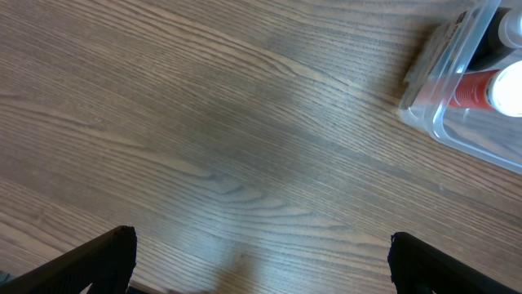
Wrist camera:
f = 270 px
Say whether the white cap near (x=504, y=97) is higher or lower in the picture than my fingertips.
Higher.
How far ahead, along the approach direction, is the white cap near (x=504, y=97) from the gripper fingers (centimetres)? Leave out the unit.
9.1
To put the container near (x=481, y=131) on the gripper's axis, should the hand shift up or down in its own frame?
down
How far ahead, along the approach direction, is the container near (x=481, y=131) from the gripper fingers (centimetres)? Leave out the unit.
20.7
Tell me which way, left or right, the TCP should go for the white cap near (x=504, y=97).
right
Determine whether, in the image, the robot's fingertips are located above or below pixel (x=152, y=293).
Above.
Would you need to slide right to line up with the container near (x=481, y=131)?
Yep.
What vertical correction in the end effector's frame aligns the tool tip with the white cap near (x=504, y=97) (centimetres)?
2.8 up
